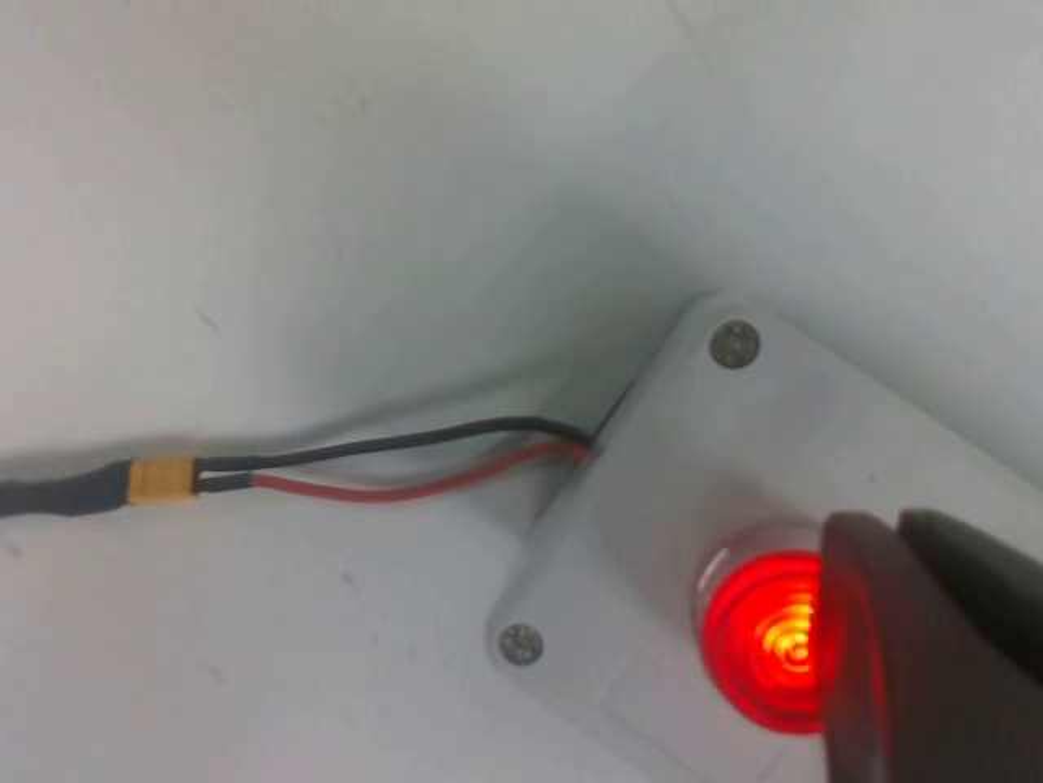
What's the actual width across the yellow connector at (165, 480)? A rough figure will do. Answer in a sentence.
To grasp the yellow connector at (165, 480), the gripper must open about 1 centimeter.
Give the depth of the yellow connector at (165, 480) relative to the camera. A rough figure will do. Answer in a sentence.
Measured from the camera, the yellow connector at (165, 480) is 23 centimeters away.
